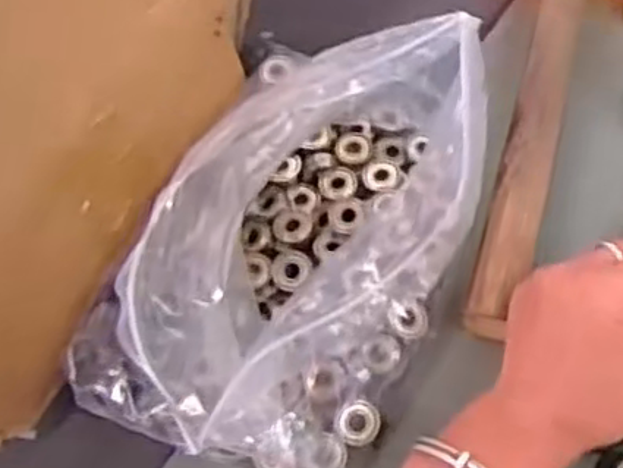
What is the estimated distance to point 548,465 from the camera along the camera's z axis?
0.370 meters

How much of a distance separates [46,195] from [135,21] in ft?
0.301

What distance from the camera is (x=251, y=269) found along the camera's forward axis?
18.75 inches

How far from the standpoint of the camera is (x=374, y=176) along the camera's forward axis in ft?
1.627

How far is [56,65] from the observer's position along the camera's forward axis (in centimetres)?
40.0

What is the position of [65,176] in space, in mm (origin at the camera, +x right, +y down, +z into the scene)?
(-112, -26, 416)

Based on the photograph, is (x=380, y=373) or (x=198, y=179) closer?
(x=198, y=179)

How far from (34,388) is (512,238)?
0.821ft

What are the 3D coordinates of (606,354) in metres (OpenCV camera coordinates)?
(0.124, 0.051, 0.364)

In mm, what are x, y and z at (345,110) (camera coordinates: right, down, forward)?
(20, -72, 516)

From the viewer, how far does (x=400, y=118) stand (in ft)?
1.672

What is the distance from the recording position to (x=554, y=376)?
1.214 feet

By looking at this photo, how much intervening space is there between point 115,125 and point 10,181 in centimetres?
5.5

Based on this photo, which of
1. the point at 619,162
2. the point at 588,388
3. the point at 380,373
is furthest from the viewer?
the point at 619,162

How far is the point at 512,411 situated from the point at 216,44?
245 millimetres

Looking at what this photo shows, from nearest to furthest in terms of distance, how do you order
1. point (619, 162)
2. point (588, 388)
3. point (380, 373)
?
1. point (588, 388)
2. point (380, 373)
3. point (619, 162)

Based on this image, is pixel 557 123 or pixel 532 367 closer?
pixel 532 367

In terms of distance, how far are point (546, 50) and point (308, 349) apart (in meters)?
0.220

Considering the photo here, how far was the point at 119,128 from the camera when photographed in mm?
429

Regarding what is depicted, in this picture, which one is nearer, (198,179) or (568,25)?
(198,179)

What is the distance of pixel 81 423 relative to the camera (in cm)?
45.6

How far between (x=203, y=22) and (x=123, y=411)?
19.8 centimetres

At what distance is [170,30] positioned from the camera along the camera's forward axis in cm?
44.2
